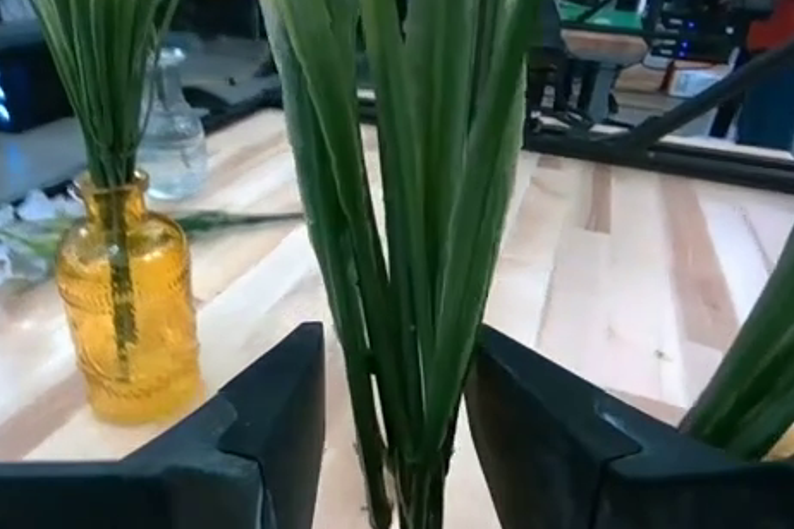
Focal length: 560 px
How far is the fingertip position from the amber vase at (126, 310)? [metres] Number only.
0.198
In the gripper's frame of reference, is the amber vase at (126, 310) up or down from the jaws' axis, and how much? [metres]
down: 0.062
